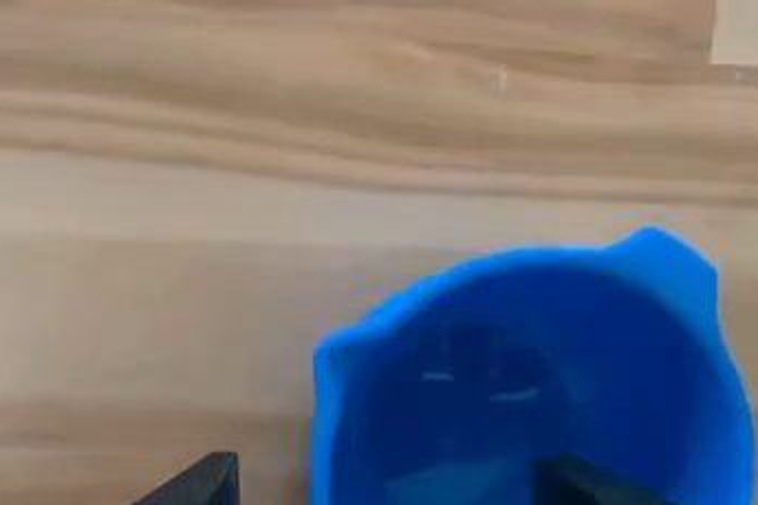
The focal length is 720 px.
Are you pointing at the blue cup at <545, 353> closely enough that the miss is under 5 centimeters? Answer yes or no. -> Yes
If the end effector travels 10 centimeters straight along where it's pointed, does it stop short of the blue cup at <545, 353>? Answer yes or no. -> No
